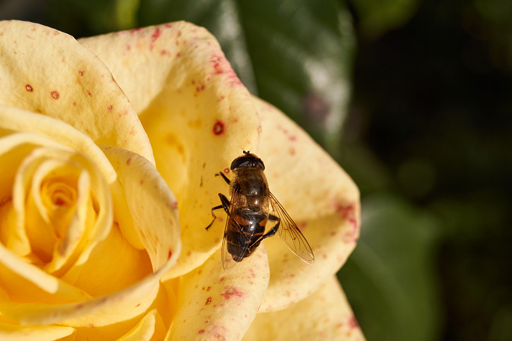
Sanity check: how long is the fly on flower really in m?
0.016
How wide is the fly on flower from the gripper's point of view in m?
0.010
